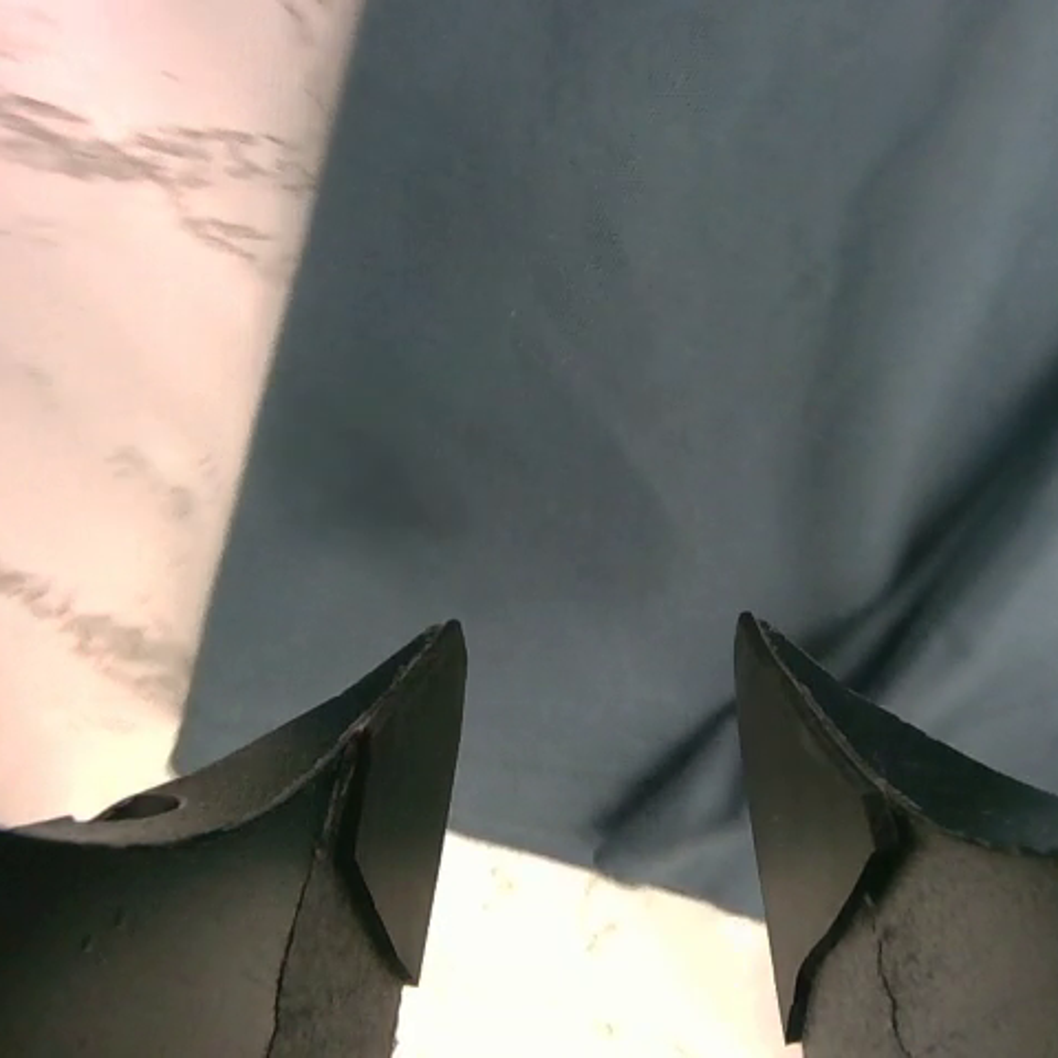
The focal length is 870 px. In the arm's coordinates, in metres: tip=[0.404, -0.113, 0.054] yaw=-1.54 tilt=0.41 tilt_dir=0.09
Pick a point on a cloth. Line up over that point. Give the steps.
Cloth: at (854, 320)
Where the gripper would land: (601, 546)
Offset right in the picture ≈ 0.046 m
Offset up in the picture ≈ 0.048 m
Picture right, in the arm's axes = (cos(yaw), sin(yaw)) = (cos(-1.54), sin(-1.54)) = (0.031, -1.000)
Picture up, in the arm's axes = (-sin(yaw), cos(yaw)) = (1.000, 0.031)
Move = offset right × picture right + offset up × picture up = 0.046 × (0.031, -1.000) + 0.048 × (1.000, 0.031) = (0.049, -0.045) m
New position = tip + move = (0.404, -0.113) + (0.049, -0.045) = (0.453, -0.158) m
Length of the move = √(0.049² + (-0.045)²) = 0.067 m
Already lined up (within 0.02 m)? 0.067 ≥ 0.02, so no
